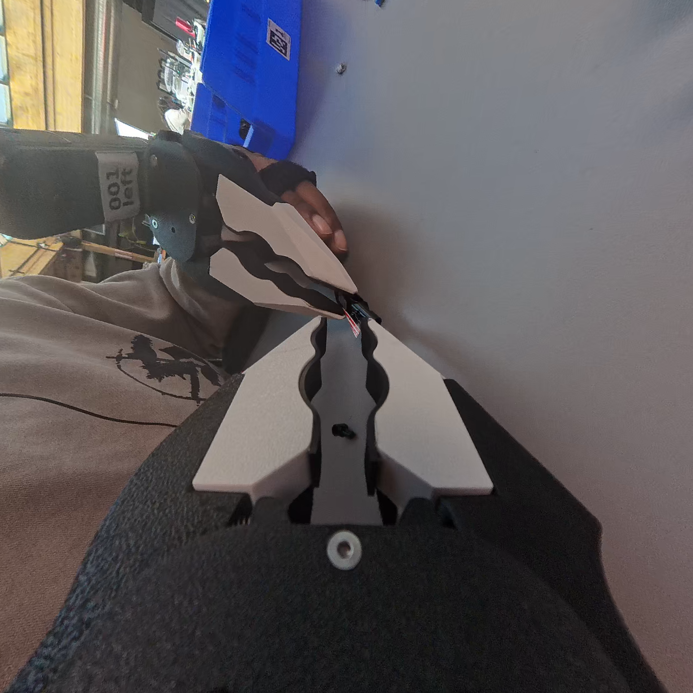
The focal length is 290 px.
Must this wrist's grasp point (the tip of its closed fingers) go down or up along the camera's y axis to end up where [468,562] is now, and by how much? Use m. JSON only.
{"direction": "down", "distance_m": 0.050}

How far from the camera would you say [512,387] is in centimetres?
10.6

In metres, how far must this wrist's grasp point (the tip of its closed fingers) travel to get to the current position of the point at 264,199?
0.080

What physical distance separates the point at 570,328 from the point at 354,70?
10.92 inches

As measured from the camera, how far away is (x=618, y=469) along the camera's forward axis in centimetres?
8.0

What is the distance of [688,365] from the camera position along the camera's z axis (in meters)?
0.072

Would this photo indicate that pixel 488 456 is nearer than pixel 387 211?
Yes

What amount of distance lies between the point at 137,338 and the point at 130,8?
7.276 metres

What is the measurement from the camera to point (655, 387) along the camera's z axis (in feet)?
0.250

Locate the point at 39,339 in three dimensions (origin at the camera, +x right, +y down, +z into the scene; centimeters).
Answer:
(-28.3, -0.6, 26.8)

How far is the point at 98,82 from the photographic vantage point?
15.217 ft

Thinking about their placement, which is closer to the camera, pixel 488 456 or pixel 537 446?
pixel 488 456

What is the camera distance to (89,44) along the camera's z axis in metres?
4.462

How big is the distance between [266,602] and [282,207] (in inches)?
6.50

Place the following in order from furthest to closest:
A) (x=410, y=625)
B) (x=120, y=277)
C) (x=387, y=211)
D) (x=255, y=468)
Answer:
(x=120, y=277) > (x=387, y=211) > (x=255, y=468) > (x=410, y=625)

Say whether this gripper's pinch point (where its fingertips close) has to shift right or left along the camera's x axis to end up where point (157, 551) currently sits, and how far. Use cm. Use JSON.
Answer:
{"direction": "left", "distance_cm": 3.4}

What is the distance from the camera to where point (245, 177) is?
6.31 inches

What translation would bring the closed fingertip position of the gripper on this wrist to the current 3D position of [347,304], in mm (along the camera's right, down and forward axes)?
(0, -10, 16)

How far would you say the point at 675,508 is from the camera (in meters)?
0.071

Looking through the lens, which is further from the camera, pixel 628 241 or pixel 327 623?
pixel 628 241

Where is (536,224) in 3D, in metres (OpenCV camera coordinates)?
(0.069, -0.045, 0.106)

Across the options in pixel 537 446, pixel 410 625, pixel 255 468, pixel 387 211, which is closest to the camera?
pixel 410 625

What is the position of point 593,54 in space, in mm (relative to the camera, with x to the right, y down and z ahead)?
(83, -98, 98)

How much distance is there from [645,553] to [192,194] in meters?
0.245

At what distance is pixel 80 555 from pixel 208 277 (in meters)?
0.201

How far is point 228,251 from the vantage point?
0.614 feet

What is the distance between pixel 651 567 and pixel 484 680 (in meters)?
0.069
